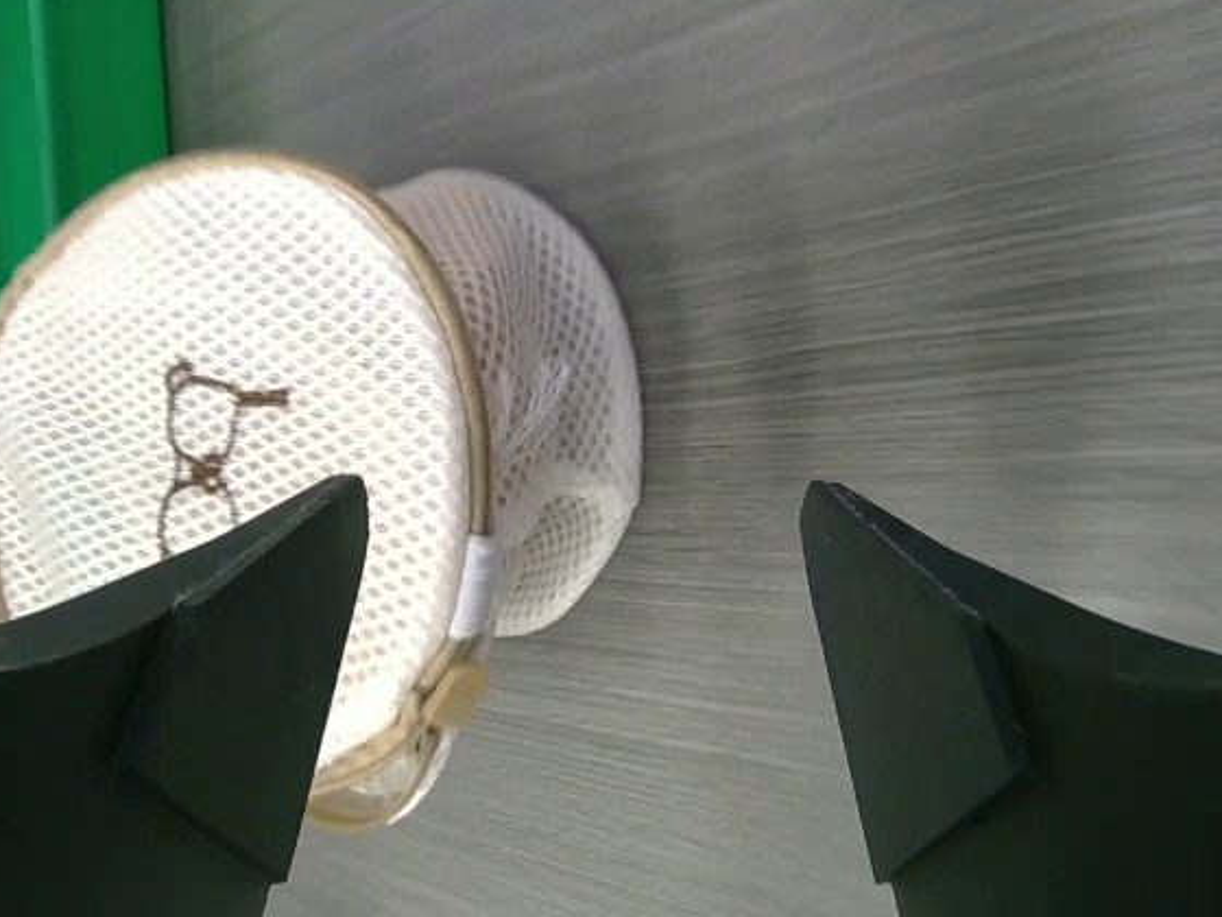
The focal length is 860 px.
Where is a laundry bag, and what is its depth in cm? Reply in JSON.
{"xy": [241, 328], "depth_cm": 21.1}
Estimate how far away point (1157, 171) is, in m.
0.18
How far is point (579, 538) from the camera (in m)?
0.26
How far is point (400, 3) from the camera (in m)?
0.32
